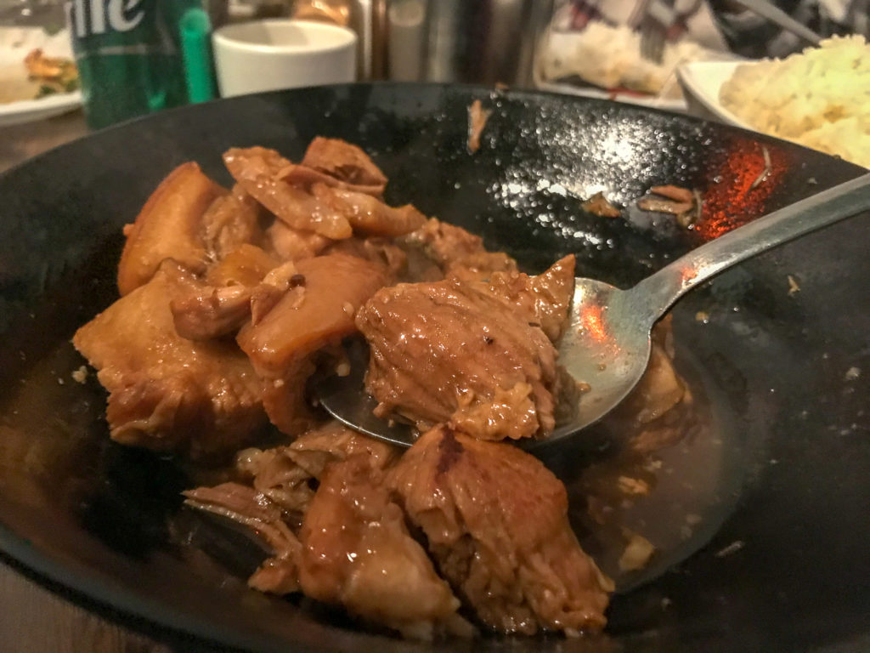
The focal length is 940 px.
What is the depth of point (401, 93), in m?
0.378
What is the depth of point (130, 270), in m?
0.306
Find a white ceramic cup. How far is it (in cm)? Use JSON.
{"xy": [283, 56], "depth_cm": 42.5}
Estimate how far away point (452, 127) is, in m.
0.380
